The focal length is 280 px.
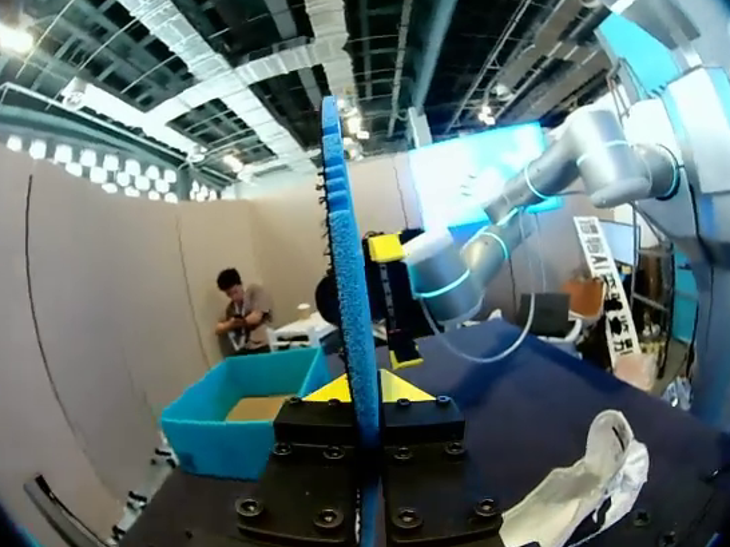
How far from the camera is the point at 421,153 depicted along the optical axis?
1944 mm

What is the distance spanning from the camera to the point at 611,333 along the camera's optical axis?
1.47 meters

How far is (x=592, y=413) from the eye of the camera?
344 millimetres

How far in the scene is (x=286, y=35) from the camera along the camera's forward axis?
3.15 metres

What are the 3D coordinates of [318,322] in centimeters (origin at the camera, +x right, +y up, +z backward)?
(-31.8, -34.2, -191.5)

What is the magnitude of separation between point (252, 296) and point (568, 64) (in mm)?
7050

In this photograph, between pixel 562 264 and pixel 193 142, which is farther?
pixel 193 142

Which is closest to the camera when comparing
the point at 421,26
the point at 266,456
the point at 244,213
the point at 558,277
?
the point at 266,456

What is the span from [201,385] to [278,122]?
565.7 cm

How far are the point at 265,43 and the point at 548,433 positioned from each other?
536.1cm

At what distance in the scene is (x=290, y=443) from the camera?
0.07m

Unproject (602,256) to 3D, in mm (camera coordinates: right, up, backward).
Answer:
(2023, 125, -1786)

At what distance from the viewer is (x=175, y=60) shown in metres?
2.73

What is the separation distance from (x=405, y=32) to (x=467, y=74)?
1.93 metres

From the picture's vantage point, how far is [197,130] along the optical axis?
15.509 ft

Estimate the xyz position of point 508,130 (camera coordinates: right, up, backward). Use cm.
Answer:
(101.4, 100.6, -162.8)

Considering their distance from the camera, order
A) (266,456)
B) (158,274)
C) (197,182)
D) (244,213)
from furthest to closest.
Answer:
(197,182), (244,213), (158,274), (266,456)

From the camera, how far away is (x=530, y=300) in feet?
4.83

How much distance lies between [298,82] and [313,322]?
4933 mm

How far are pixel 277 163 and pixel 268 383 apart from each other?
664.0cm

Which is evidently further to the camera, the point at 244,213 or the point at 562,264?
the point at 244,213

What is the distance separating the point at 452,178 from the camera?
1889mm
